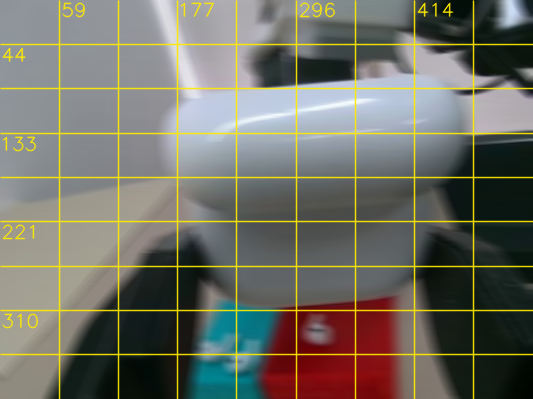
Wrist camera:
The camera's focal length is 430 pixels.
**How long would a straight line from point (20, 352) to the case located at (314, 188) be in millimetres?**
397

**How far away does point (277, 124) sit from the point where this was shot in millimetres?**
69

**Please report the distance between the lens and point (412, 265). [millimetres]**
87

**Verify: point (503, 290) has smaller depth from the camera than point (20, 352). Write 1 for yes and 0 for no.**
1

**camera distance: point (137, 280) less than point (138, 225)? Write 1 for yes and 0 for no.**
1

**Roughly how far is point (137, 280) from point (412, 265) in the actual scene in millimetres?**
55

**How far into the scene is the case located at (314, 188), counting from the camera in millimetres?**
71

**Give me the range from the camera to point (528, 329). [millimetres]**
60

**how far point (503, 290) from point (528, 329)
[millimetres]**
8

